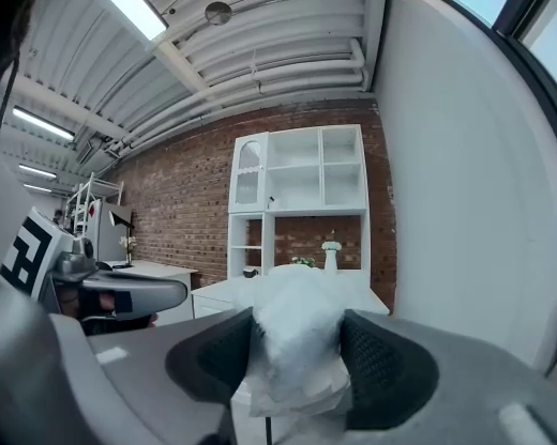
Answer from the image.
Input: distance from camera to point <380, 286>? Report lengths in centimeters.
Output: Approx. 108.8 cm.
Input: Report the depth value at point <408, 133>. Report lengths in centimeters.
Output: Approx. 79.4 cm.
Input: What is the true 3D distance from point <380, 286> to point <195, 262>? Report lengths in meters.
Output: Approx. 1.795 m.
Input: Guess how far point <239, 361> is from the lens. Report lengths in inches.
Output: Approx. 2.7 in.
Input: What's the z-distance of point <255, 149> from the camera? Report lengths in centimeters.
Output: Approx. 121.4 cm.
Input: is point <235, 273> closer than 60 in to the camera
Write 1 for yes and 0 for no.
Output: 1
